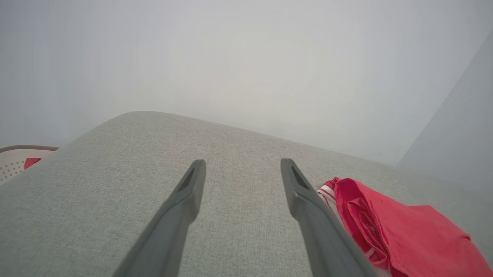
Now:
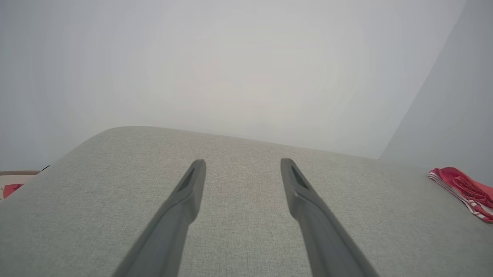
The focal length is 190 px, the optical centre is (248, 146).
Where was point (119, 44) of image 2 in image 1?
[145, 30]
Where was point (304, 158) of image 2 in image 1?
[320, 157]
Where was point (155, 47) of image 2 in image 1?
[179, 35]
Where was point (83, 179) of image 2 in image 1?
[103, 156]
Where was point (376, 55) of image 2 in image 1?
[403, 58]
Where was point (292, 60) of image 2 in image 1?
[315, 57]
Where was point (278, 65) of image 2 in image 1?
[300, 62]
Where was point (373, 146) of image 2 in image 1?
[390, 153]
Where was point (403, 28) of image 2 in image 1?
[434, 32]
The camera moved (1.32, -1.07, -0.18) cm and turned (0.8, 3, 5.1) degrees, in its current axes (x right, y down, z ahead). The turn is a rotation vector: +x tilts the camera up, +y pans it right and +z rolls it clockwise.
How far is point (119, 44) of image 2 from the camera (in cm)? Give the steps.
In image 1: (145, 30)
Lens distortion: small
Without the rotation = (145, 30) rotated by (-0.8, -3, -5.1) degrees = (122, 40)
Parallax in y = 40 − 44 = -4 px, too small to triangulate
Depth ≈ 55.6 cm
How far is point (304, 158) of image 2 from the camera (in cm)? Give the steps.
In image 1: (320, 157)
Lens distortion: small
Without the rotation = (320, 157) rotated by (-0.8, -3, -5.1) degrees = (310, 154)
Parallax in x = 310 − 304 = 6 px, too small to triangulate
Depth ≈ 45.5 cm
